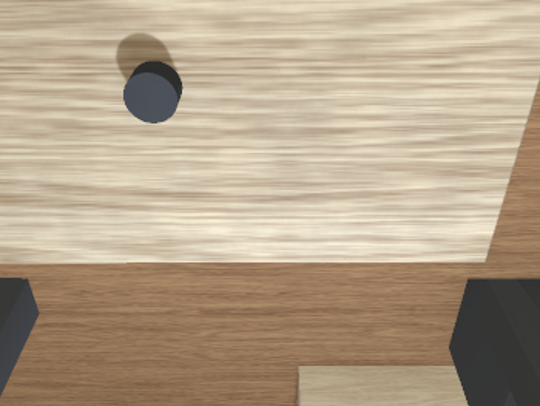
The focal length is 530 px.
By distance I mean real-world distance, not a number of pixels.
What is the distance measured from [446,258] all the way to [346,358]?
1326 mm

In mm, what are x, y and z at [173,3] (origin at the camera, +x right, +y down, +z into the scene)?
(-72, -148, 390)

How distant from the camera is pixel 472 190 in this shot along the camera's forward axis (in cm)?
48.4

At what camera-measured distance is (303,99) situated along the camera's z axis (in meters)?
0.434

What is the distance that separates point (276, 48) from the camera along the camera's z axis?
1.343 feet

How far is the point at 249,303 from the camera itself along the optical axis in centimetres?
162.2

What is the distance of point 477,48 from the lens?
408mm

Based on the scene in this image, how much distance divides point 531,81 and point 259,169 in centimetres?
23.5

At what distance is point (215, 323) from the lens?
65.96 inches

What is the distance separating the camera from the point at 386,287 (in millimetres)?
1580

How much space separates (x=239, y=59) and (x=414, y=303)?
1.357 metres

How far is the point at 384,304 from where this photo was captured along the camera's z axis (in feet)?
5.320

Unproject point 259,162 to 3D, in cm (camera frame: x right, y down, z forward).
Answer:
(-0.9, -3.6, 46.9)
